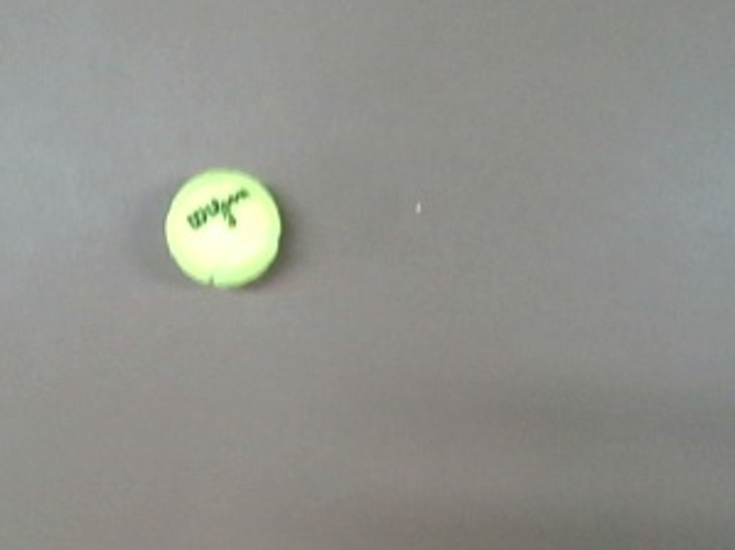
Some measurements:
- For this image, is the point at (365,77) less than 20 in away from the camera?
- no
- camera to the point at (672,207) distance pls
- around 24.8 in
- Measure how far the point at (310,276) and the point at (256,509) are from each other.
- around 6.2 in
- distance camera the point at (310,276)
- around 24.2 in
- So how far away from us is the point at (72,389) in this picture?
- around 23.8 in
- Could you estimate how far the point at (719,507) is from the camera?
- around 25.0 in
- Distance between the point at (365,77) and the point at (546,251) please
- around 6.2 in
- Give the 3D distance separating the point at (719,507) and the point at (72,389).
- around 16.9 in
